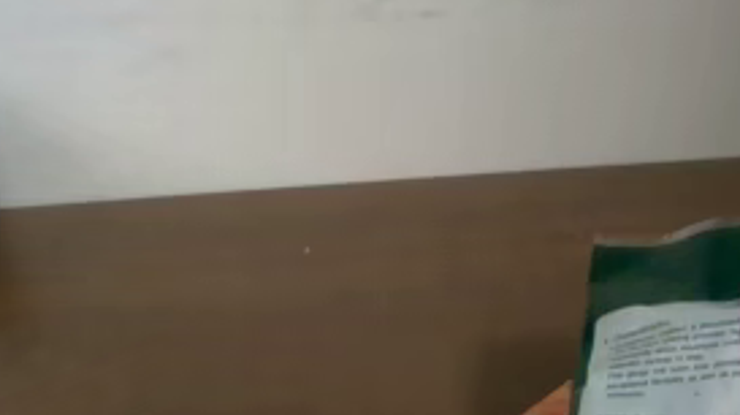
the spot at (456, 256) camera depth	52.7cm
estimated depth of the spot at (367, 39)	59.1cm
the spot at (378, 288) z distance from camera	49.7cm
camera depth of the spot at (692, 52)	60.7cm
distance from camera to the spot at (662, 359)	28.9cm
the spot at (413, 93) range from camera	60.8cm
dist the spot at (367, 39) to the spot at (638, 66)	18.4cm
